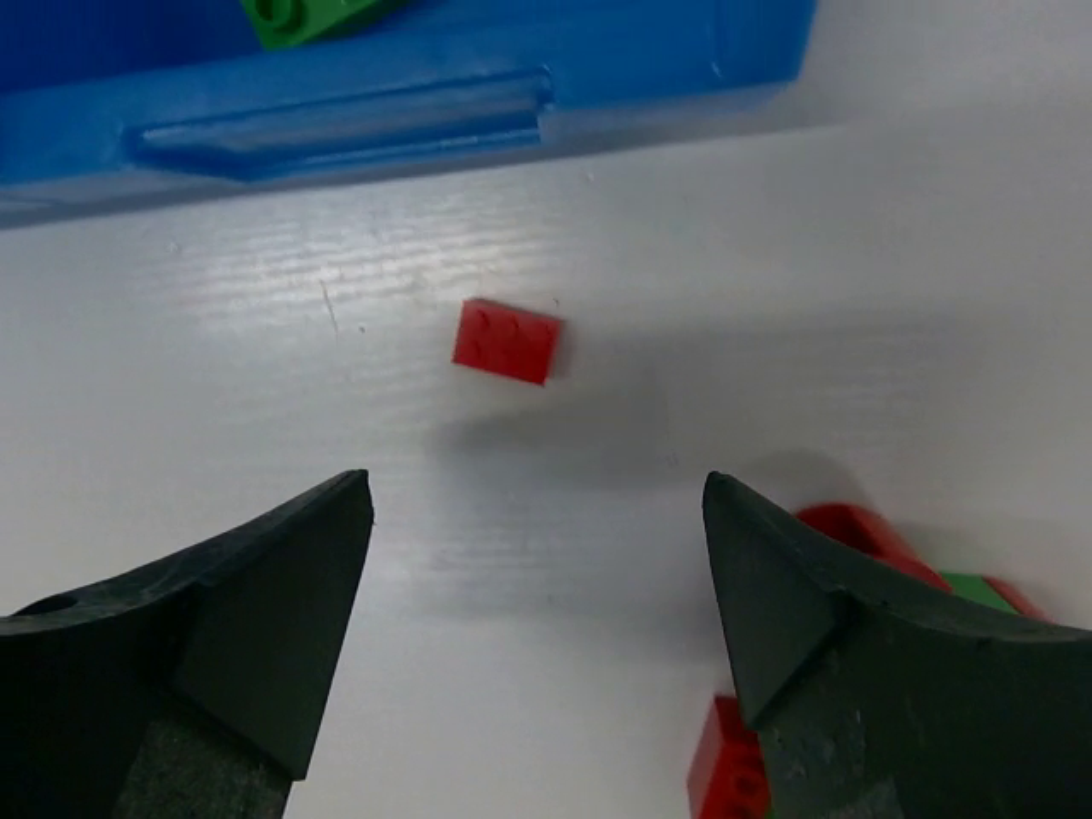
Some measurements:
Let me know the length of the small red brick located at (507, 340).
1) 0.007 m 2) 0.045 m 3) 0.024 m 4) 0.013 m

3

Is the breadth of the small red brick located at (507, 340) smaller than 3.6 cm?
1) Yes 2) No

1

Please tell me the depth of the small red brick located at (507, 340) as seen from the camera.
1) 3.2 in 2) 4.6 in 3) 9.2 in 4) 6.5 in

4

